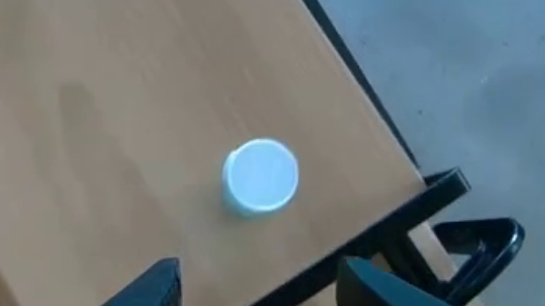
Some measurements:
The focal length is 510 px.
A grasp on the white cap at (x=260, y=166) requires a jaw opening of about 27mm.
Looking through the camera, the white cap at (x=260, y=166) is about 185mm away.
